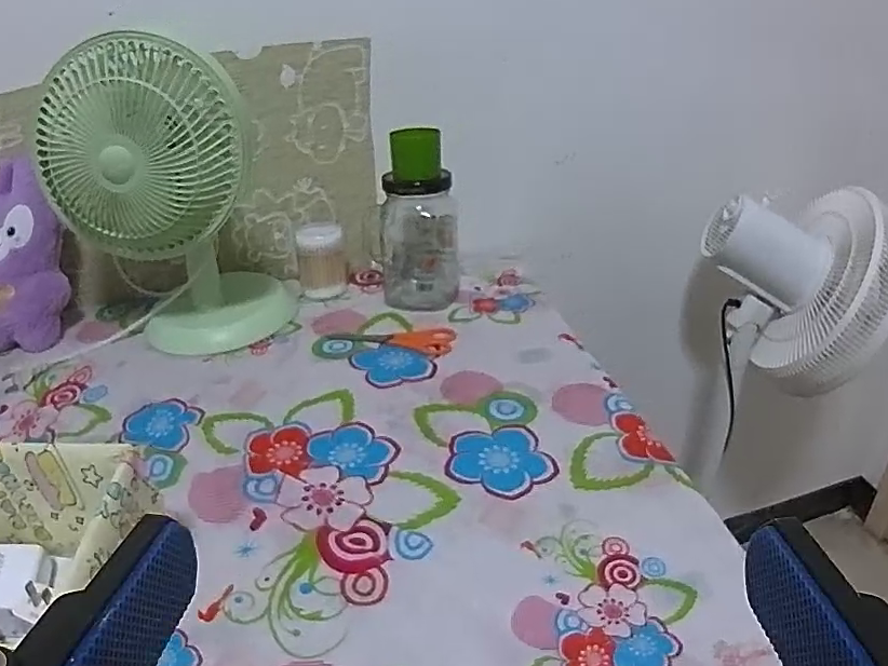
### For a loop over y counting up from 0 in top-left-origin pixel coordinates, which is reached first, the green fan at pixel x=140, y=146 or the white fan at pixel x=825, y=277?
The green fan.

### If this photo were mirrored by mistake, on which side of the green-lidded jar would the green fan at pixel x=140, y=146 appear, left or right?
Right.

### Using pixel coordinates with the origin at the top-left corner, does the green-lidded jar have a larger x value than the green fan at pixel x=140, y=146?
Yes.

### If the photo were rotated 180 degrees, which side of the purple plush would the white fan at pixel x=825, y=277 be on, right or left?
Left.

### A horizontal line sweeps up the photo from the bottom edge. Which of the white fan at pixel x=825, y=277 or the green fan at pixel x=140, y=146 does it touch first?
The white fan.

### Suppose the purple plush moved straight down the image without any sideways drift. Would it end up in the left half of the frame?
Yes.

